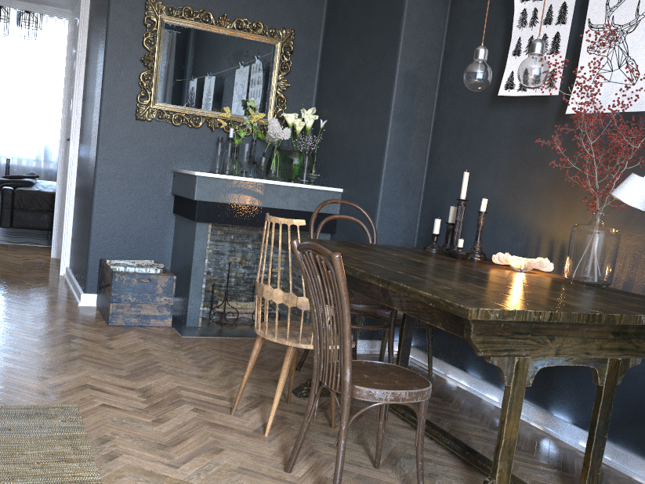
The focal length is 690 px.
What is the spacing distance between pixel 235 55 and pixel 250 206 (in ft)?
3.72

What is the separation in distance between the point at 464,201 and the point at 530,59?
0.95 meters

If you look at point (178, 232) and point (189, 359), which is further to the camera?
point (178, 232)

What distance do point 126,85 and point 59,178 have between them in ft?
7.21

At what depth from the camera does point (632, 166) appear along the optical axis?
2638 millimetres

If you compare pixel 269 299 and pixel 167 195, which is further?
pixel 167 195

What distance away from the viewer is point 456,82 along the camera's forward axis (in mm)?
4070

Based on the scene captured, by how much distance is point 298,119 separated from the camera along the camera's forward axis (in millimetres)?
4892

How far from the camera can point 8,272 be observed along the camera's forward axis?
5.40m

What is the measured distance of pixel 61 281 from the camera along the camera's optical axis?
17.4 ft

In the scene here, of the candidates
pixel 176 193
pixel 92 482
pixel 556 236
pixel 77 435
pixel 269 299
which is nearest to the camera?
pixel 92 482

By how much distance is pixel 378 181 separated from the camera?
4.19m

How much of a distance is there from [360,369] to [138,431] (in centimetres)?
89

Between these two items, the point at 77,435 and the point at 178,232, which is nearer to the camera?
the point at 77,435

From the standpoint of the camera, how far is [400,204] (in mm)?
4226

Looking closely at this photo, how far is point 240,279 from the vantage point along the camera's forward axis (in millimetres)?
4974

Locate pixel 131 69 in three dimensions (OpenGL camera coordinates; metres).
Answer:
(-1.24, 1.12, -4.51)

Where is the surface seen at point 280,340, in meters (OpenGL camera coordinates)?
(-0.17, -0.38, -2.70)

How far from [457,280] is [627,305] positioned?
1.79ft

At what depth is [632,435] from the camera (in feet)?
9.22

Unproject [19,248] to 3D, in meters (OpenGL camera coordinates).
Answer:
(-2.97, -0.06, -6.70)

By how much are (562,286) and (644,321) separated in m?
0.53

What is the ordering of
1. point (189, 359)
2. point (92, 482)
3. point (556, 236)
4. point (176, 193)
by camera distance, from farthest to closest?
point (176, 193), point (189, 359), point (556, 236), point (92, 482)
